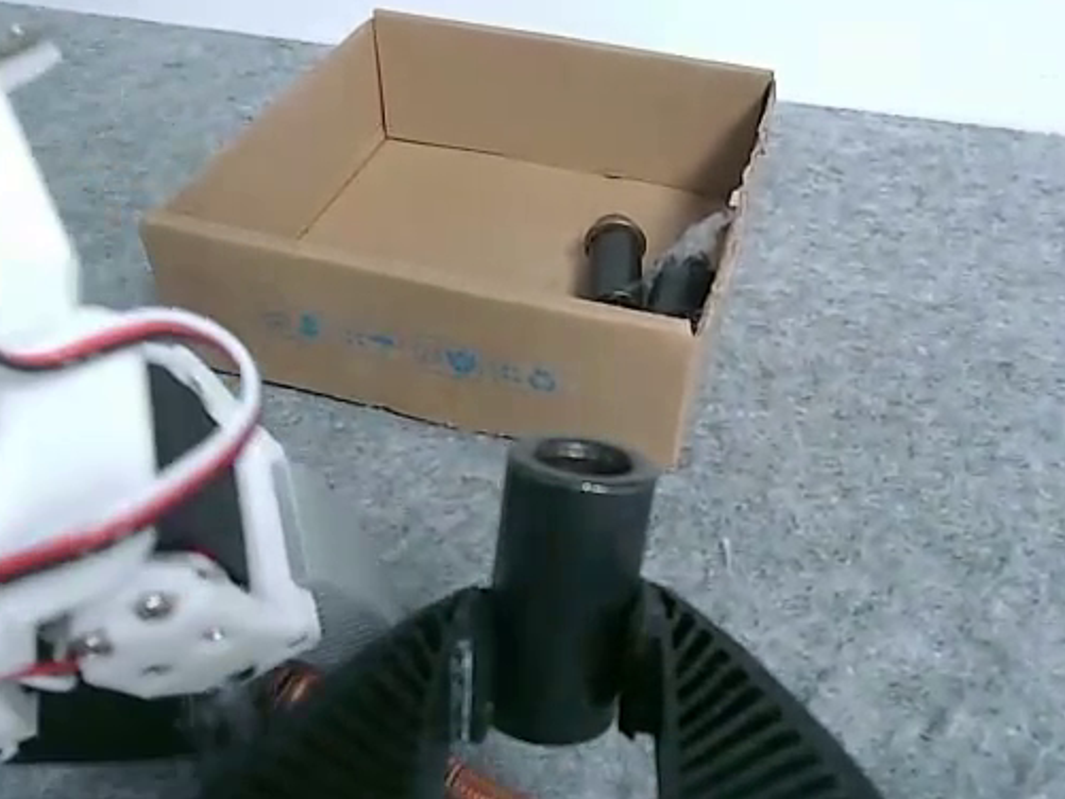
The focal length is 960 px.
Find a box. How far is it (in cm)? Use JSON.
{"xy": [430, 355], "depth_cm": 25.6}
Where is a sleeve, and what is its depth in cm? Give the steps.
Position in the image: (562, 589)
Opposite edges: (491, 582), (632, 604)
Size in pixels = √((632 - 491)² + (604 - 582)²) = 143 px
Physical size ≈ 1.9 cm
Distance = focal length × physical size / size in pixels = 960 × 1.9 / 143 = 12.8 cm
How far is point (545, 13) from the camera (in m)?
0.429
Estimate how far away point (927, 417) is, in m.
0.284
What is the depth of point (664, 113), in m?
0.348
